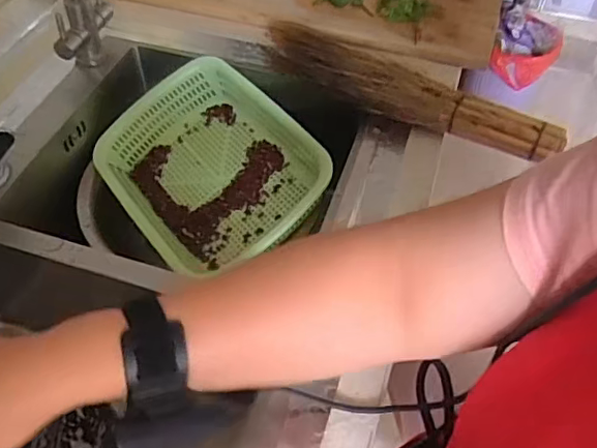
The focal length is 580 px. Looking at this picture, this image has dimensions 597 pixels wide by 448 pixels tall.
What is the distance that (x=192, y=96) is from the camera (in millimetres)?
788

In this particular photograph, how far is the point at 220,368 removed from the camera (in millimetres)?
352

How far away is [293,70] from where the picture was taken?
2.389ft

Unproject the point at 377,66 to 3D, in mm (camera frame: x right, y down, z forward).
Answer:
(93, -188, 687)

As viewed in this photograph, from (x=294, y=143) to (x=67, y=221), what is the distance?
308 mm

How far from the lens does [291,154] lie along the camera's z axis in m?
0.719

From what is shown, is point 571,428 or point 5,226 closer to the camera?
point 571,428

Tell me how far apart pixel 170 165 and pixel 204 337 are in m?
0.475

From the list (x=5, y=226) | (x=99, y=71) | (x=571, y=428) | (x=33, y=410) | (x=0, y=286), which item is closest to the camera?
(x=571, y=428)

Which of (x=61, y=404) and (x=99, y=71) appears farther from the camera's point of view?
(x=99, y=71)

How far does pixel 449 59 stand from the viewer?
0.789 metres

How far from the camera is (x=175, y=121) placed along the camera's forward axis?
79.5cm

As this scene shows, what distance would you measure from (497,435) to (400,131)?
42.3 centimetres

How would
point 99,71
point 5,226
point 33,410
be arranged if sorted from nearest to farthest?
point 33,410
point 5,226
point 99,71

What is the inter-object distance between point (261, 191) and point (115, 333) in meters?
0.411

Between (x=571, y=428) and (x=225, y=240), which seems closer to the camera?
(x=571, y=428)

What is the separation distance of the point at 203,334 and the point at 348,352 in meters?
0.090

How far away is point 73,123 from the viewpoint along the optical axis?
2.329ft

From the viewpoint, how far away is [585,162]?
0.966 feet

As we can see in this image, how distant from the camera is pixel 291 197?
28.11 inches

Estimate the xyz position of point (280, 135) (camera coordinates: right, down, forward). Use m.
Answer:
(-0.022, -0.112, 0.725)

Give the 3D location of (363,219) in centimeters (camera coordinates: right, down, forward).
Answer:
(7.1, -0.5, 63.7)

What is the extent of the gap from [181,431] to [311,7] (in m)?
0.657
